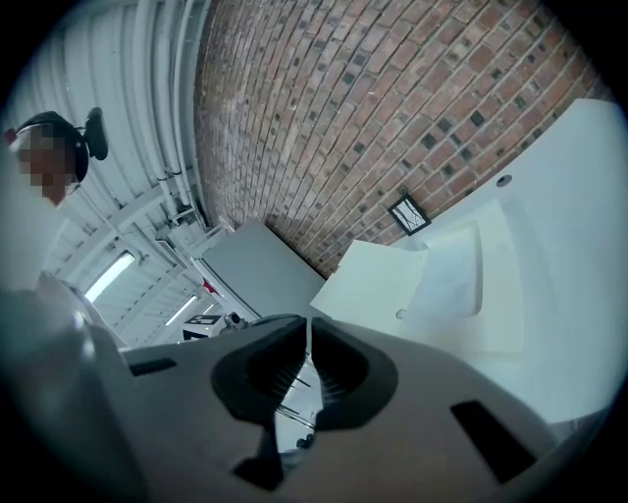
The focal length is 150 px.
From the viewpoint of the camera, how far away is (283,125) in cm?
58.7

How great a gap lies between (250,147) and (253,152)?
0.122 feet

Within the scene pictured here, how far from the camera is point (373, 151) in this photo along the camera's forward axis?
482mm

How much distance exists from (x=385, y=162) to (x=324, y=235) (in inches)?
20.98

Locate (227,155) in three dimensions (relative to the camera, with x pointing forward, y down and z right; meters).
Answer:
(0.928, -0.692, -0.647)

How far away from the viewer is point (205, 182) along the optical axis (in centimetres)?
140.4

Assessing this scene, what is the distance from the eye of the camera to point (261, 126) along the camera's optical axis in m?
0.642

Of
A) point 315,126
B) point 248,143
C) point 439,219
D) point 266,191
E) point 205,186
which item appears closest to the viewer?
point 439,219

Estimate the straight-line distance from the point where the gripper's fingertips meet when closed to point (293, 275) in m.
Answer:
0.929

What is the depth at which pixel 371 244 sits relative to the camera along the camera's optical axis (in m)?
0.564

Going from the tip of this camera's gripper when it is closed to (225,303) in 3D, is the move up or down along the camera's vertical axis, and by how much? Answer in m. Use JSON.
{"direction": "down", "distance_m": 0.375}

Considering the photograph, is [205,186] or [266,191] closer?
[266,191]

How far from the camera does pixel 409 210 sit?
0.521 meters

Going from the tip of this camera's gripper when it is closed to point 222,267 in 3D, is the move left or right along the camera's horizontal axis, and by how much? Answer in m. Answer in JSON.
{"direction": "left", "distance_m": 0.551}

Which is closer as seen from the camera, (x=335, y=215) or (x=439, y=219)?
(x=439, y=219)

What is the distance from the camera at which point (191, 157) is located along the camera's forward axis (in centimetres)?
119.3

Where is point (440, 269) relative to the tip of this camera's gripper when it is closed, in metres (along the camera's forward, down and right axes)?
(0.198, 0.003, 0.327)

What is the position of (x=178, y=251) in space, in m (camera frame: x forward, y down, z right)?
(1.177, 0.037, -1.336)

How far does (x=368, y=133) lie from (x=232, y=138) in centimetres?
88.1

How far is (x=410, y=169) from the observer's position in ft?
1.468

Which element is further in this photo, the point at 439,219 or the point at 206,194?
the point at 206,194

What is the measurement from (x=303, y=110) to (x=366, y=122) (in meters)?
0.276

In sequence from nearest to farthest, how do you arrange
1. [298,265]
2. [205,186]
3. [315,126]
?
[315,126]
[298,265]
[205,186]

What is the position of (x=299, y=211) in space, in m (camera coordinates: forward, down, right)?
(0.903, -0.221, -0.081)

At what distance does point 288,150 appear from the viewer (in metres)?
0.667

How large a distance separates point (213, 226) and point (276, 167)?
6.591 ft

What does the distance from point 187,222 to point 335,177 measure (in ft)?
7.435
